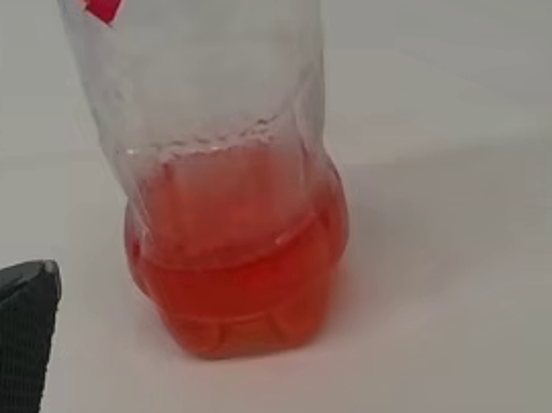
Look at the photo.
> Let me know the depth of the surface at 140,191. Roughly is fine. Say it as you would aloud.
nineteen centimetres
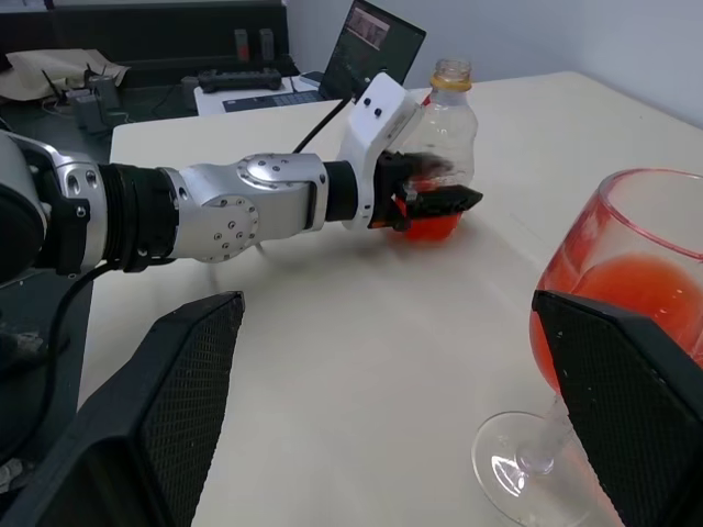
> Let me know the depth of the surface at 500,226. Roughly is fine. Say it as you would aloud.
forty-three centimetres
